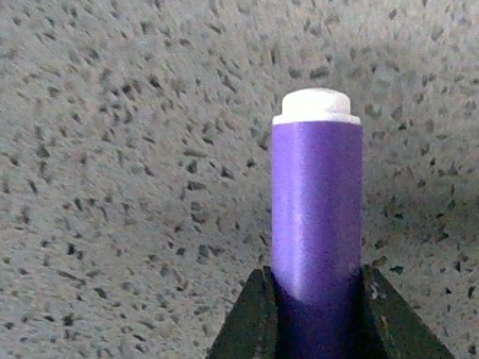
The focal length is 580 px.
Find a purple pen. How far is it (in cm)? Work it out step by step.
Position in the image: (317, 141)
Edges: (279, 298), (356, 301)
Apparent span = √((356 − 279)² + (301 − 298)²) = 77 px
Actual span ≈ 1.2 cm
Depth = focal length × actual span / apparent span = 580 × 1.2 / 77 = 9.0 cm
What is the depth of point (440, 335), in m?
0.112
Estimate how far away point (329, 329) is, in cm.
8.9
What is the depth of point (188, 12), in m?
0.118
